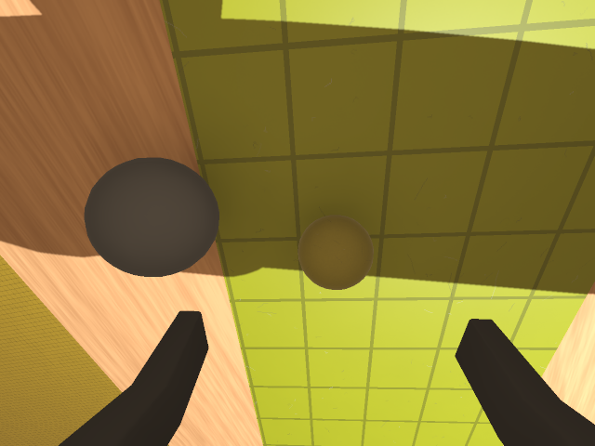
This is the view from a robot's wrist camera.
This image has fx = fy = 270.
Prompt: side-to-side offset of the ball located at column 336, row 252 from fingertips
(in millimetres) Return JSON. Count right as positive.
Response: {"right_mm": 4}

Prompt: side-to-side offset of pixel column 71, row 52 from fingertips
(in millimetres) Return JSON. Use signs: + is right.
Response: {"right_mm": -121}

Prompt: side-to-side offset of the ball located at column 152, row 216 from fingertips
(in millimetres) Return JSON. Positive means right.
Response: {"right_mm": -70}

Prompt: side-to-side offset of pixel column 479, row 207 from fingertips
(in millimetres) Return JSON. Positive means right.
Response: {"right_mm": 86}

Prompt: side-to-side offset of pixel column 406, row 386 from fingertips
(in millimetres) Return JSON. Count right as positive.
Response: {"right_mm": 76}

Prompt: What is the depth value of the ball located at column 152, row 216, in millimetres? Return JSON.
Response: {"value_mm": 107}

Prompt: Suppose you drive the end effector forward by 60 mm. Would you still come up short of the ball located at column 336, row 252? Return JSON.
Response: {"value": false}

